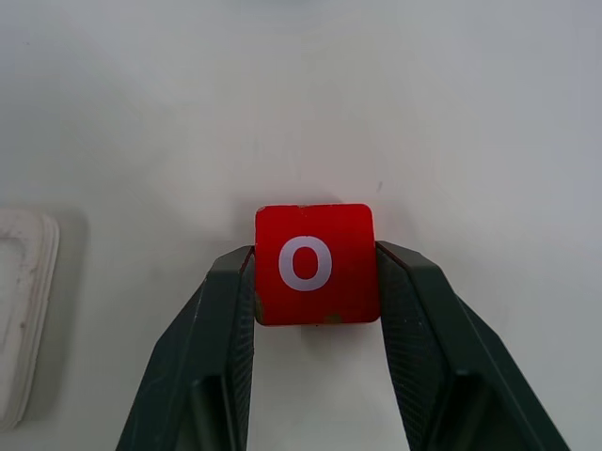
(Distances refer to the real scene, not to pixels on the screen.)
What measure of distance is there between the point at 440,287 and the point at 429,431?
26mm

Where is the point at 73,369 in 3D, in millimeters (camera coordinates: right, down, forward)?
(-59, 38, 98)

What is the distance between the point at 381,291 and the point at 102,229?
0.082m

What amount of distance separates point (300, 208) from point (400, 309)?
0.037 metres

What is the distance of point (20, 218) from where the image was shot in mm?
105

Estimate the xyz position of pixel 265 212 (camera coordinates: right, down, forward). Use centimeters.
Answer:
(-0.8, -0.4, 10.0)

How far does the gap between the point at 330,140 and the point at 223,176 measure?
36 mm

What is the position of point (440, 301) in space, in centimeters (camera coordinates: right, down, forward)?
(2.7, 1.4, 6.8)

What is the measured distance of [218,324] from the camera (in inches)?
2.57

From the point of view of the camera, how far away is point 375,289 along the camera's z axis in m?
0.095

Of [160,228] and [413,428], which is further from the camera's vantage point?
[160,228]

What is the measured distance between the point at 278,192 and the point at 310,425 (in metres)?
0.066

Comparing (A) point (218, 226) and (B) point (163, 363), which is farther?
(A) point (218, 226)

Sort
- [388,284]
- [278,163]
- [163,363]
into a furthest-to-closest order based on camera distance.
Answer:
[278,163] > [388,284] > [163,363]

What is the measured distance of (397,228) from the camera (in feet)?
0.375

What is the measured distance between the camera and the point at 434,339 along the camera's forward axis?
0.204ft

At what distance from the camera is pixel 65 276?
0.344 ft

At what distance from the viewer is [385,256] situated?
0.089m

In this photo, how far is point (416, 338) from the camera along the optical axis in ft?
0.225

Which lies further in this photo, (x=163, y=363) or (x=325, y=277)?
(x=325, y=277)

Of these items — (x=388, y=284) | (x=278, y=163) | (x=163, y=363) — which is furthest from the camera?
(x=278, y=163)

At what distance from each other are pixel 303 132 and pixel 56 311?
0.090 metres

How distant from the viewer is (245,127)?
12.2 cm
